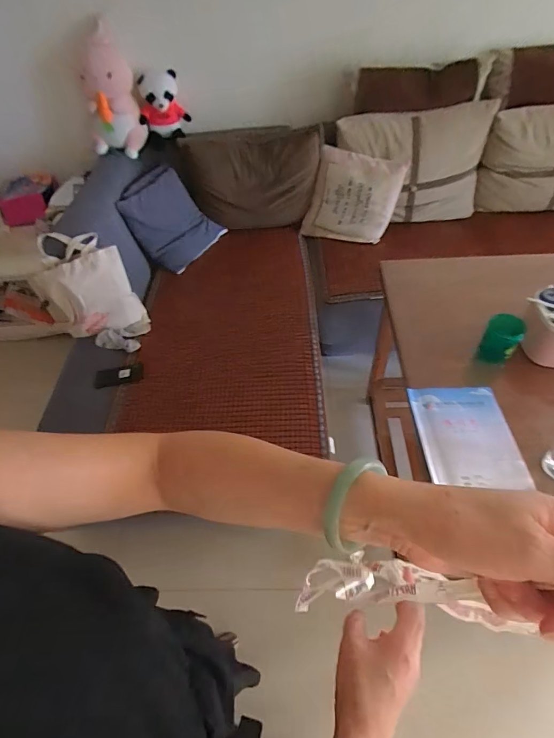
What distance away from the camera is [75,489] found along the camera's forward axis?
283 mm

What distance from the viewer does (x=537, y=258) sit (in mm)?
1081

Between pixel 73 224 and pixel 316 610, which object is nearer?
pixel 316 610

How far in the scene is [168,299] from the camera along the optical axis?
1.614 metres

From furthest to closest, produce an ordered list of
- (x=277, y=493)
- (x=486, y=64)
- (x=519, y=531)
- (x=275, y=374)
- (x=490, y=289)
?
1. (x=486, y=64)
2. (x=275, y=374)
3. (x=490, y=289)
4. (x=277, y=493)
5. (x=519, y=531)

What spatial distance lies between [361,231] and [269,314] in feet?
1.981

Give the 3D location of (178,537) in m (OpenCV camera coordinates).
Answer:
(-0.346, 0.591, 1.360)

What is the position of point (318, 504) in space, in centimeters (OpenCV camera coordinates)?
(2.9, 9.5, 27.1)

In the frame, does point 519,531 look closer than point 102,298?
Yes

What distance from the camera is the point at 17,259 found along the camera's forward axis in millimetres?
1794

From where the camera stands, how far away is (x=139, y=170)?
5.609 feet

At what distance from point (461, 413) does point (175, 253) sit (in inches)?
51.98

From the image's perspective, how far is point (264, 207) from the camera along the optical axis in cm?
180.5

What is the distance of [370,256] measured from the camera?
1.789m

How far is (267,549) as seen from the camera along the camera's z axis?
4.390 ft

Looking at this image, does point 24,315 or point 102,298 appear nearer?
point 102,298

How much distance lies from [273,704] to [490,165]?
2.127m

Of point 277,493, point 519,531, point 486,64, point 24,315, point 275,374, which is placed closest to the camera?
point 519,531

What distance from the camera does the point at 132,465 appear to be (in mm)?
312

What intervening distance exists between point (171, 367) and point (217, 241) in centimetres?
76.4

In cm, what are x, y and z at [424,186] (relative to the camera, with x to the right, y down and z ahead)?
(63.4, -78.6, 167.1)

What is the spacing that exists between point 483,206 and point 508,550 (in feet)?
6.618

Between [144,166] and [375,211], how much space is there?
40.61 inches
